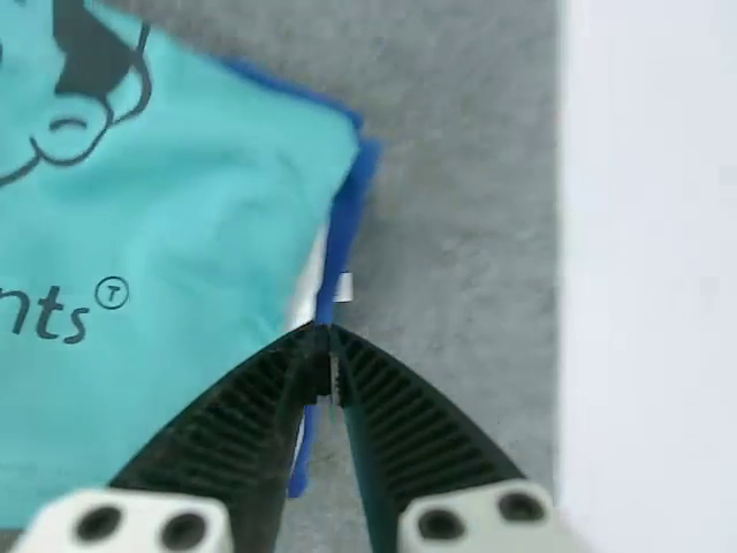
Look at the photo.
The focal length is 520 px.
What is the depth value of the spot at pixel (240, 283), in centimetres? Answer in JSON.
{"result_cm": 20.0}
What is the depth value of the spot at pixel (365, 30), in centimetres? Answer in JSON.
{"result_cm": 30.5}
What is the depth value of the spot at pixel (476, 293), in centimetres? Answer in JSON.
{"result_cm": 35.4}
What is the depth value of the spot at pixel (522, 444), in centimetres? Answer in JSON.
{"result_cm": 37.7}
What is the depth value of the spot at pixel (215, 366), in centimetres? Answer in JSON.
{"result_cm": 19.7}
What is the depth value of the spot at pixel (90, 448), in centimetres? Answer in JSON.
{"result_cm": 18.5}
